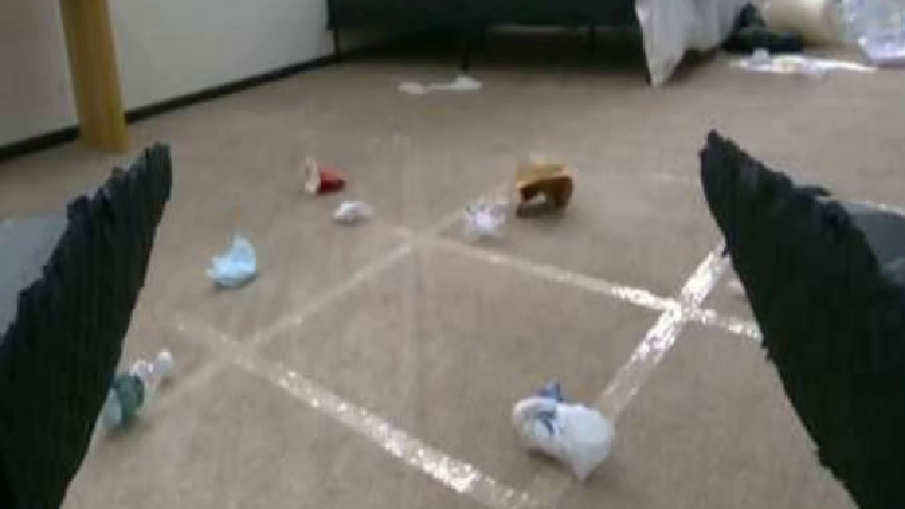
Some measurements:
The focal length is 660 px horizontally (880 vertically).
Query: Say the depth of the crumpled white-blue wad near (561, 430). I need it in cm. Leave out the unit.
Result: 86.0
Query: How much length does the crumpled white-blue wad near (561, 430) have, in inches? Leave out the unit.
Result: 5.2
